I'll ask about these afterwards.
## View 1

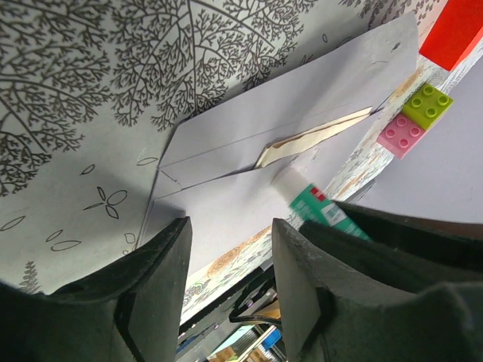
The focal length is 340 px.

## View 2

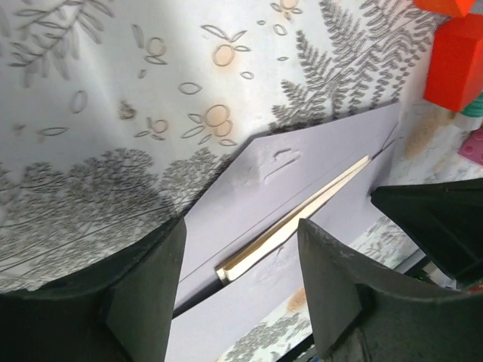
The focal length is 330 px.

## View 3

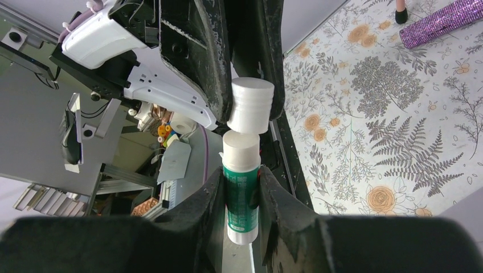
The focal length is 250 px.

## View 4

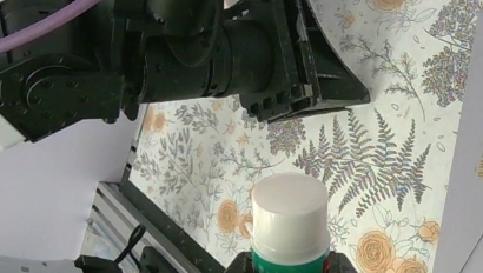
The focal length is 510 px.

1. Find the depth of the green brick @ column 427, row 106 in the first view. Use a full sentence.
By my estimate, the green brick @ column 427, row 106 in the first view is 334mm from the camera.
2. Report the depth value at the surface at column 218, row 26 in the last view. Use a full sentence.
The surface at column 218, row 26 in the last view is at a depth of 350mm.
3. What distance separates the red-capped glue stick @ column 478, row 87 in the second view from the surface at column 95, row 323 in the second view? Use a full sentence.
A string stretched from the red-capped glue stick @ column 478, row 87 in the second view to the surface at column 95, row 323 in the second view would measure 247mm.
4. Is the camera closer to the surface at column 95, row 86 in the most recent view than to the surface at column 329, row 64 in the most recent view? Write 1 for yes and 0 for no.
1
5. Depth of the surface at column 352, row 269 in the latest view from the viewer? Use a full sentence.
By my estimate, the surface at column 352, row 269 in the latest view is 119mm from the camera.
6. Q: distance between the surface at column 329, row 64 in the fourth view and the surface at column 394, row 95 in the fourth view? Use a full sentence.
The segment joining the surface at column 329, row 64 in the fourth view and the surface at column 394, row 95 in the fourth view has a length of 65mm.
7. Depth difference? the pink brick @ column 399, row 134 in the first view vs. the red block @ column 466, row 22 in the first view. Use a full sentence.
Taking the red block @ column 466, row 22 in the first view as the reference, the pink brick @ column 399, row 134 in the first view is farther away by 149mm.
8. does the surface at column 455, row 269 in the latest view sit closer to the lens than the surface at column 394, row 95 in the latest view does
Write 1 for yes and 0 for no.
1
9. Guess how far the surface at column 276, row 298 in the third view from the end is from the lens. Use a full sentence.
The image puts the surface at column 276, row 298 in the third view from the end at a depth of 262mm.
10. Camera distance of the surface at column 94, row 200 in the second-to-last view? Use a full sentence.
The z-distance from the camera to the surface at column 94, row 200 in the second-to-last view is 2091mm.
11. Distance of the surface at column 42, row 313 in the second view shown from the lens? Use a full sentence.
The range from the camera to the surface at column 42, row 313 in the second view shown is 46mm.
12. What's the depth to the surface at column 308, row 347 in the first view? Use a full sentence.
Along the camera's viewing axis, the surface at column 308, row 347 in the first view is 72mm out.
